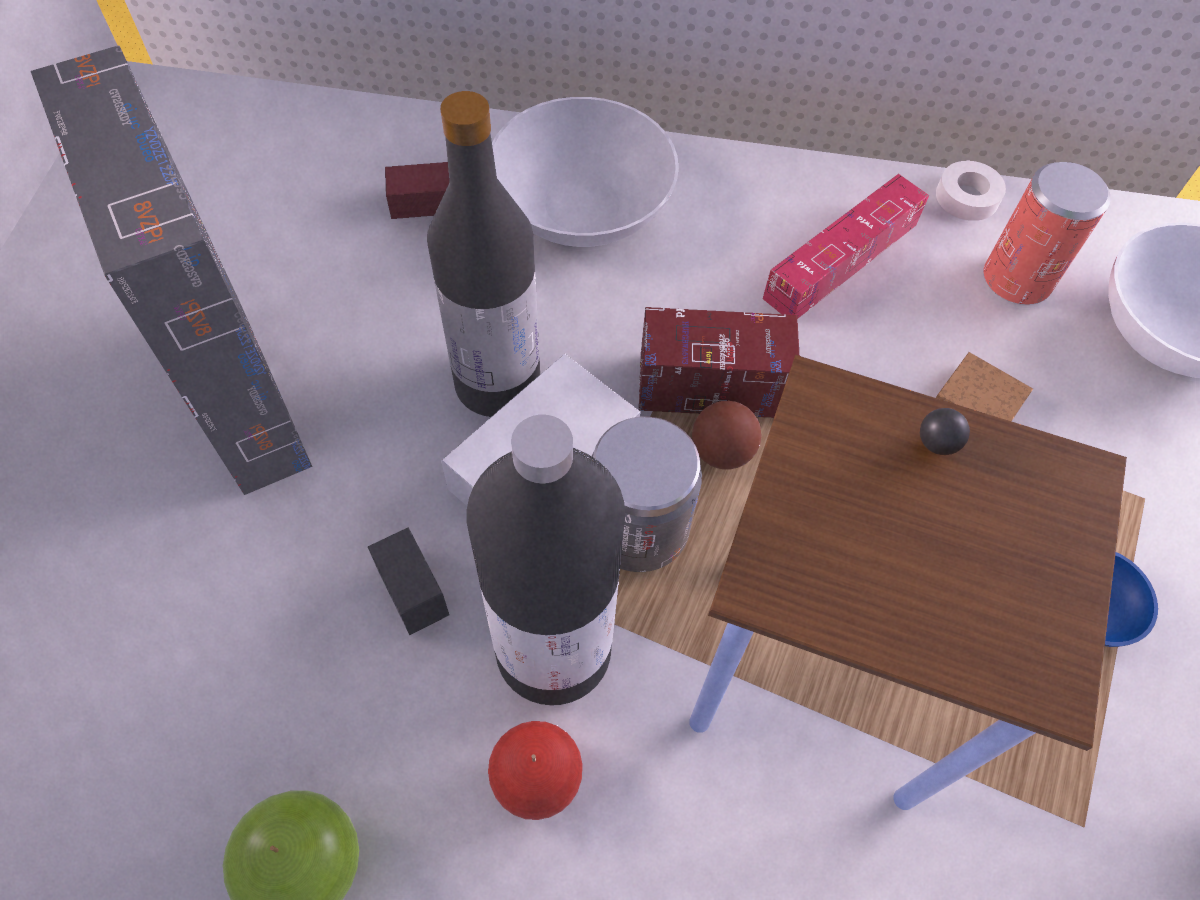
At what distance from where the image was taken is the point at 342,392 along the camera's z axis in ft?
2.81

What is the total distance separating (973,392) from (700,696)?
0.38 meters

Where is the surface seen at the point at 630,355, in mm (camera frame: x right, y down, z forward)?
(27, -85, 882)

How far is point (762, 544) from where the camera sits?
0.51m

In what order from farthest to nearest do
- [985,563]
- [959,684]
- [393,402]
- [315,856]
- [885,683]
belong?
[393,402], [885,683], [315,856], [985,563], [959,684]

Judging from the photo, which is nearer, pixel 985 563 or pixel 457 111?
pixel 985 563

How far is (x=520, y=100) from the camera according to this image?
44.30 inches

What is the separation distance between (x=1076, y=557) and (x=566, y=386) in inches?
16.34

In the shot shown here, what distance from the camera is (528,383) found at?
82.7cm

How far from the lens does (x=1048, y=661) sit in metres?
0.48

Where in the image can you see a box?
[985,389]

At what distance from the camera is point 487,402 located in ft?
2.71

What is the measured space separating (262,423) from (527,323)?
21.4 cm

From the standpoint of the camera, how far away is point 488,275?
686 millimetres

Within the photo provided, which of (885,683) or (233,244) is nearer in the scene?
(885,683)

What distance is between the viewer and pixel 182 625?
0.75 meters

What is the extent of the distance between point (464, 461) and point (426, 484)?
0.06 metres

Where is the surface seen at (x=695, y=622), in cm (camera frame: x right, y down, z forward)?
(7.4, 13.3, 75.8)
